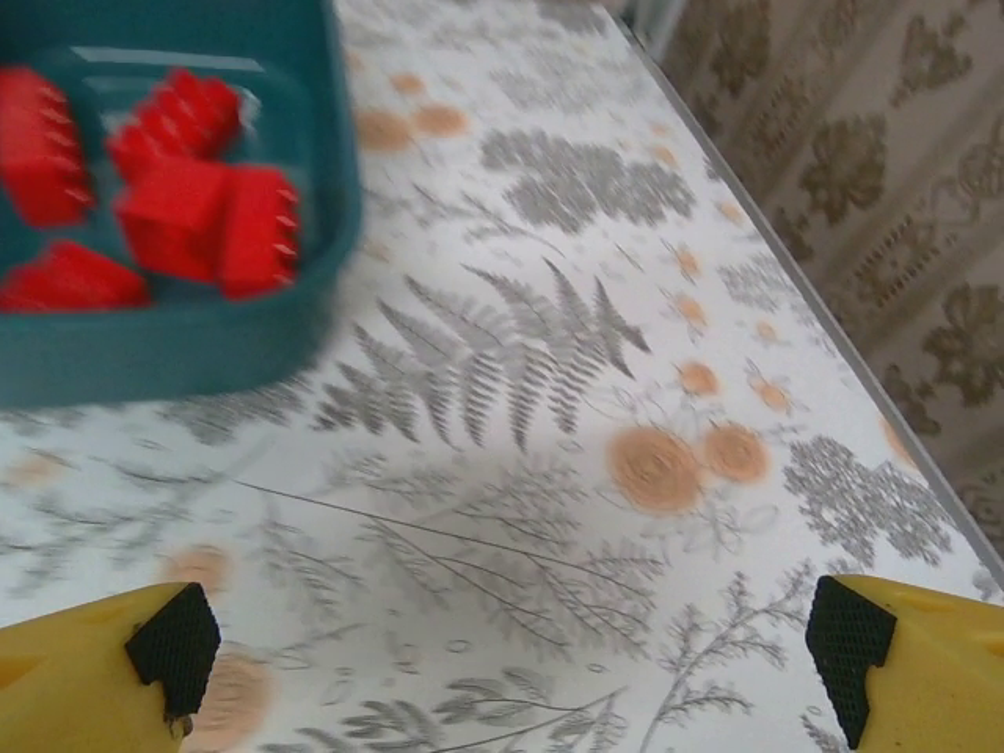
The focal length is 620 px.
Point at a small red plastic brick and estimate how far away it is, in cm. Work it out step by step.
Position in the image: (259, 247)
Opposite edges: (226, 231), (295, 237)
Span in the image = √((295 − 226)² + (237 − 231)²) = 69 px
Real span ≈ 2.6 cm
Distance = focal length × real span / span in the image = 620 × 2.6 / 69 = 23.4 cm
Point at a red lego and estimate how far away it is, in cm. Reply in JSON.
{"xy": [190, 118], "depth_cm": 27.9}
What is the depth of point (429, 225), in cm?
30.9
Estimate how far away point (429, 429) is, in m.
0.244
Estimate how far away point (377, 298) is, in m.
0.276
